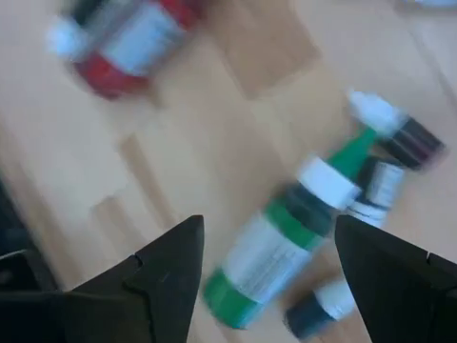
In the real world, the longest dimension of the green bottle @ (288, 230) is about 12 cm.
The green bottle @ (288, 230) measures 3 cm across.
